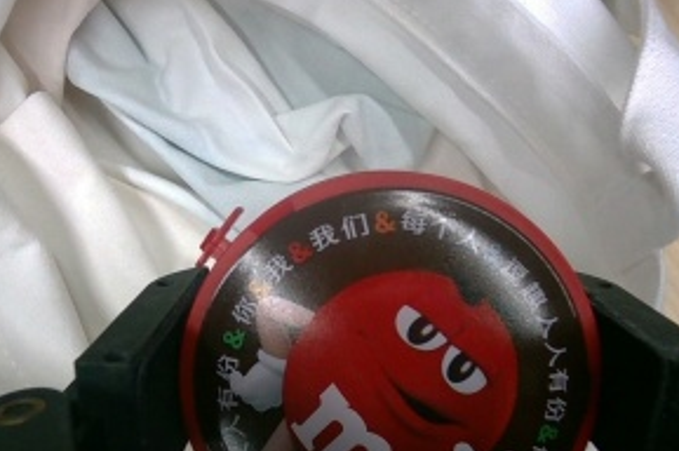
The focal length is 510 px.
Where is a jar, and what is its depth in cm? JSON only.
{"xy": [388, 374], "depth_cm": 6.7}
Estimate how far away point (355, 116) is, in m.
0.219
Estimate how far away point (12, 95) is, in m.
0.203
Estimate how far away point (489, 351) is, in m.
0.067
